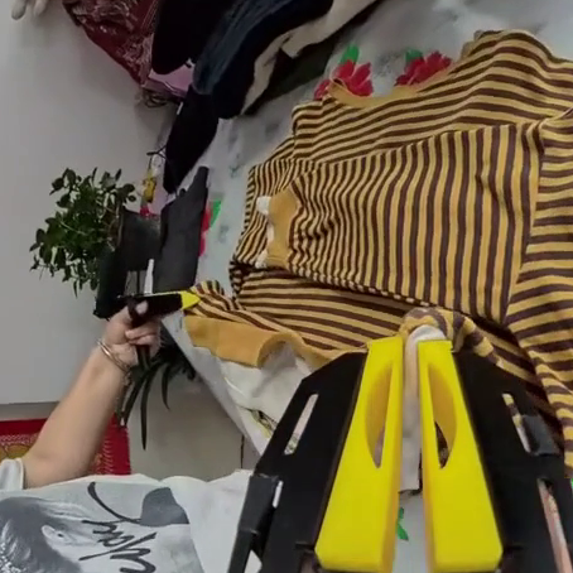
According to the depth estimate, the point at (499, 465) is 58 mm from the camera.
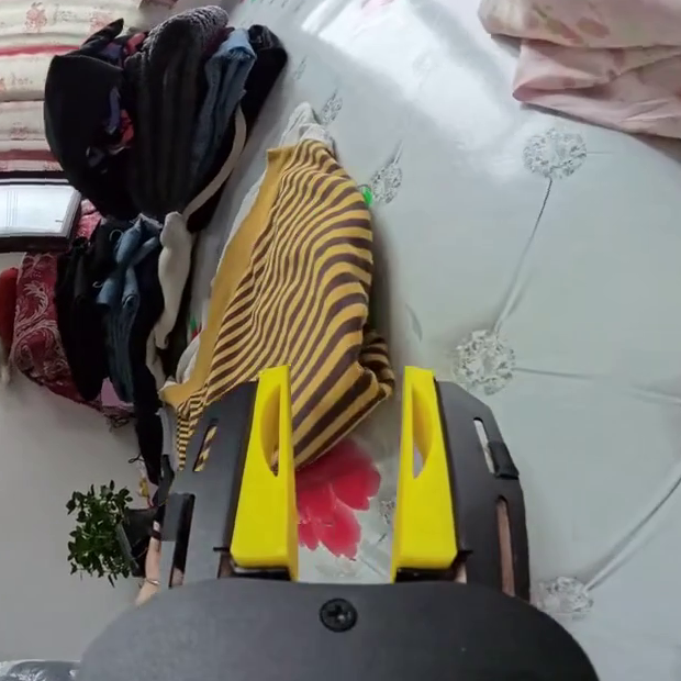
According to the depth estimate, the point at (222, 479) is 71 mm from the camera.
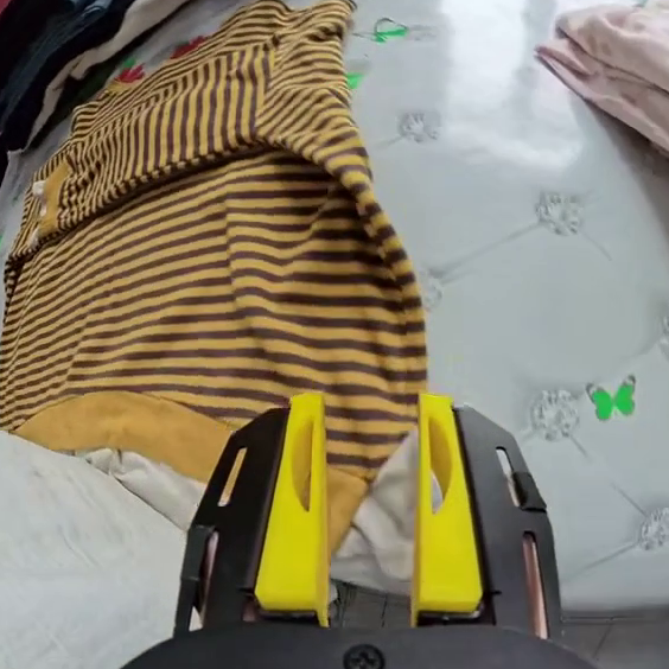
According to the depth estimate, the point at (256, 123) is 245 mm from the camera.
